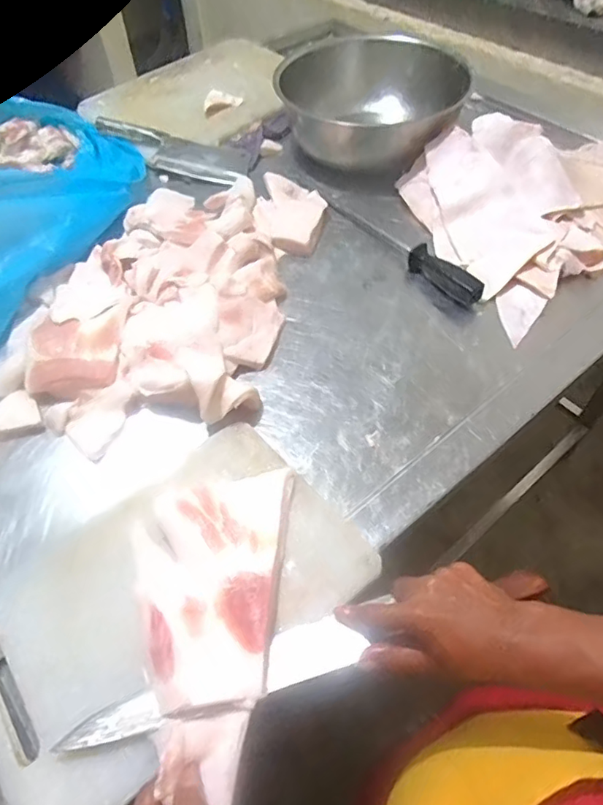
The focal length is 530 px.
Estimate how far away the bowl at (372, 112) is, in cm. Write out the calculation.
Endpoints: (272, 82), (472, 82)
Physical span ≈ 35.5 cm
Span in the image = 472 - 272 = 200 px
Distance = focal length * physical span / span in the image = 530 * 35.5 / 200 = 94.1 cm
